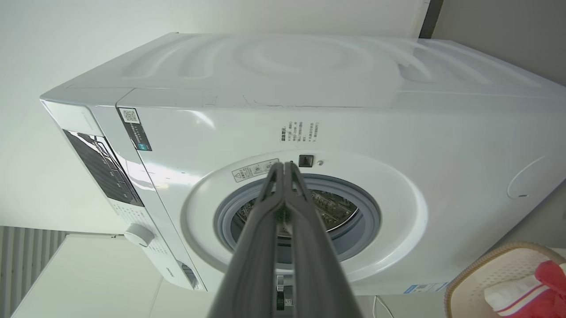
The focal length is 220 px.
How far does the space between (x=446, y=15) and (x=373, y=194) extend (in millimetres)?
694

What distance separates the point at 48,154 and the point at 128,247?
645 mm

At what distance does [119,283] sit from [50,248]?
2.091 ft

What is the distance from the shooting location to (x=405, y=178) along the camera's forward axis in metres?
0.340

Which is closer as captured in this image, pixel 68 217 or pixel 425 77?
pixel 425 77

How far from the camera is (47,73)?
81.2 centimetres

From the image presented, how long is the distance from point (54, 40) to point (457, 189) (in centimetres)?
126.1

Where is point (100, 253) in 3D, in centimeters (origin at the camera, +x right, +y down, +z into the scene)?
(-106.3, 56.7, 123.4)

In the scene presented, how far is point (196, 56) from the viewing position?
43.4 cm

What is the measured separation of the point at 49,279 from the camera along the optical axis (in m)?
1.103

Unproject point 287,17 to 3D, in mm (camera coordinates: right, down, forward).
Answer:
(17, -469, 727)

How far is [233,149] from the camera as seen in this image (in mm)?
303

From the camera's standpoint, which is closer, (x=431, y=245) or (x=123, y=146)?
(x=123, y=146)

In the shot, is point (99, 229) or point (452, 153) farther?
point (99, 229)

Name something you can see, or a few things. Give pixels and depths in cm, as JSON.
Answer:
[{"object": "machine", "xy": [309, 119], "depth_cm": 27.5}, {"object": "basket", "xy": [499, 270], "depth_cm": 38.7}]

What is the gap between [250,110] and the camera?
0.268 metres

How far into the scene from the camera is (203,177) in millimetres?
338

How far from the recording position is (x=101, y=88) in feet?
0.988
